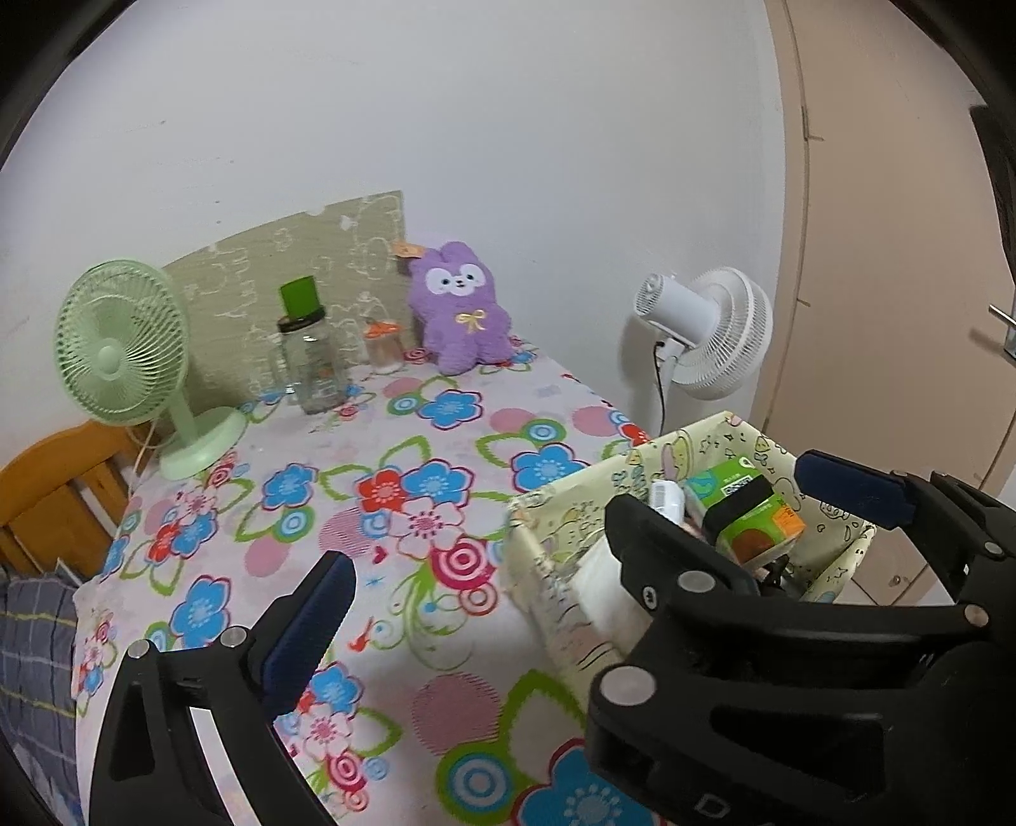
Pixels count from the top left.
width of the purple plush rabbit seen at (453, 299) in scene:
4.6 inches
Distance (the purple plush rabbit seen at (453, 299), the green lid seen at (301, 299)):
8.7 inches
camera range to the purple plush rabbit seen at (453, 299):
21.5 inches
